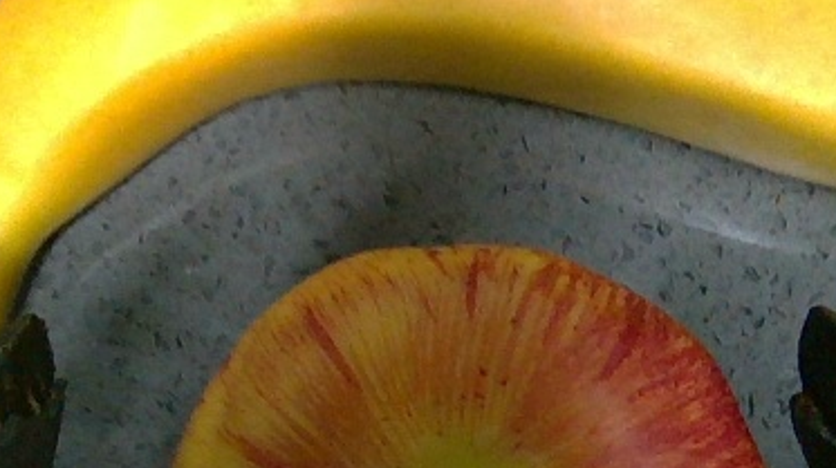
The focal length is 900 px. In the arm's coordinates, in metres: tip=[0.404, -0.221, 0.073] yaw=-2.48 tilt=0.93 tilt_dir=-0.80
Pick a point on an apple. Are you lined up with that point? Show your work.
Apple: pixel (465, 453)
Going straight down, the gripper lands at: (405, 324)
Error right in the picture ≈ 0.006 m
Error up in the picture ≈ -0.015 m
Picture right, in the arm's axes = (cos(yaw), sin(yaw)) = (cos(-2.48), sin(-2.48)) = (-0.789, -0.614)
Picture up, in the arm's axes = (-sin(yaw), cos(yaw)) = (0.614, -0.789)
Move = error right · picture right + error up · picture up = 0.006 · (-0.789, -0.614) + (-0.015) · (0.614, -0.789) = (-0.014, 0.008) m
Goal = tip + move = (0.404, -0.221) + (-0.014, 0.008) = (0.390, -0.213) m
Distance to move = √((-0.014)² + 0.008²) = 0.016 m
Lined up (within 0.02 m)? 0.016 < 0.02, so yes
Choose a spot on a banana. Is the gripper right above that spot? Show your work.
Banana: pixel (763, 39)
Going straight down, the gripper lands at: (405, 324)
Error right in the picture ≈ 0.054 m
Error up in the picture ≈ 0.047 m
Picture right, in the arm's axes = (cos(yaw), sin(yaw)) = (cos(-2.48), sin(-2.48)) = (-0.789, -0.614)
Picture up, in the arm's axes = (-sin(yaw), cos(yaw)) = (0.614, -0.789)
Move = error right · picture right + error up · picture up = 0.054 · (-0.789, -0.614) + 0.047 · (0.614, -0.789) = (-0.014, -0.070) m
Goal = tip + move = (0.404, -0.221) + (-0.014, -0.070) = (0.390, -0.291) m
Distance to move = √((-0.014)² + (-0.070)²) = 0.071 m
Lined up (within 0.02 m)? 0.071 ≥ 0.02, so no
